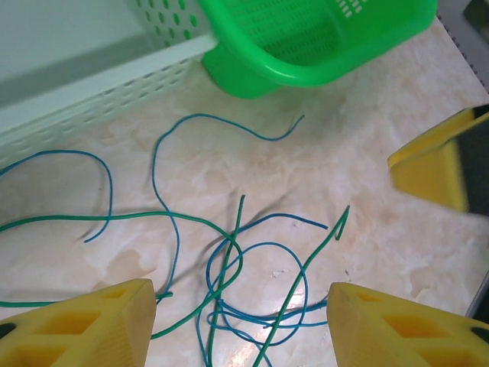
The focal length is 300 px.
**Which one's closer to my fingers, the white basket near <84, 60> or the bright green basket near <276, 42>?**
The white basket.

